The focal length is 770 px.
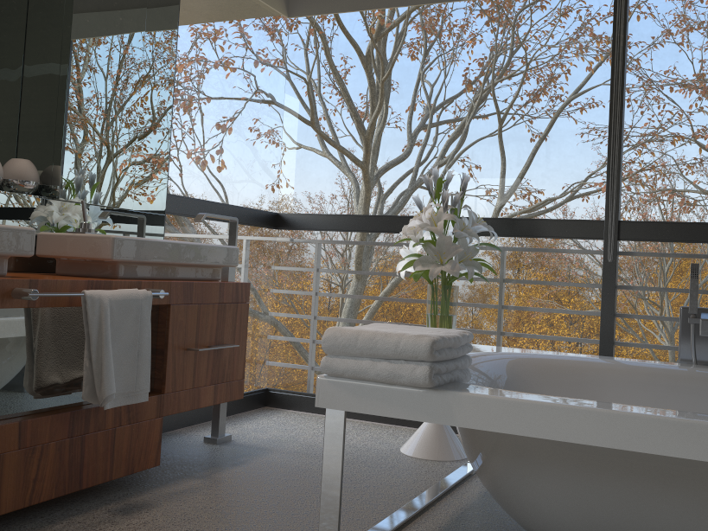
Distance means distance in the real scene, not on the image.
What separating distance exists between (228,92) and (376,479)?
411 centimetres

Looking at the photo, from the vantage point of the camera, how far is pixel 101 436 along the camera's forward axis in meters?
2.49

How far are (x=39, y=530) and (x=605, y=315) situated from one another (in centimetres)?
248

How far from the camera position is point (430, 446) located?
3301 millimetres

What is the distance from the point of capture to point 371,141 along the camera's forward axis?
17.0 m

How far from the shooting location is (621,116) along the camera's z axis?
3.51 meters

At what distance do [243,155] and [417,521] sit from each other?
4.43 meters

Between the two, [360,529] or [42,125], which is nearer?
[360,529]

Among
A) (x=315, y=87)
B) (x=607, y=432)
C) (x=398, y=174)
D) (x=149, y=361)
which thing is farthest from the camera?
(x=315, y=87)

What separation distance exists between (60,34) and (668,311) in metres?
32.9

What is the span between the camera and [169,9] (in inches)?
133

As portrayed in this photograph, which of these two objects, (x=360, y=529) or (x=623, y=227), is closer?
(x=360, y=529)

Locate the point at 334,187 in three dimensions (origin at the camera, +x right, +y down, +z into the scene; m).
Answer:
(-0.16, -0.67, 6.58)

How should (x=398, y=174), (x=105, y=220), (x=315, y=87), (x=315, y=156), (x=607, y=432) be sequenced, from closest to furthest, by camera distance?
(x=607, y=432) → (x=105, y=220) → (x=398, y=174) → (x=315, y=156) → (x=315, y=87)

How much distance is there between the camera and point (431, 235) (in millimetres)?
3459

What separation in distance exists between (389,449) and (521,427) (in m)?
1.72

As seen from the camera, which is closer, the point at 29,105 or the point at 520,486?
the point at 520,486

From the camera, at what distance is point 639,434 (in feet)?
5.48

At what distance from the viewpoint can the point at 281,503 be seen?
2.57 m

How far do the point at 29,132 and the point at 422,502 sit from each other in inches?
78.1

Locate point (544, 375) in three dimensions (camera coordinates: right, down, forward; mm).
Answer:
(702, 406, 2829)

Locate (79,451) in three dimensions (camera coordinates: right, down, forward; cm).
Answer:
(-85, 57, 241)

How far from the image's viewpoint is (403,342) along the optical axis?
189cm
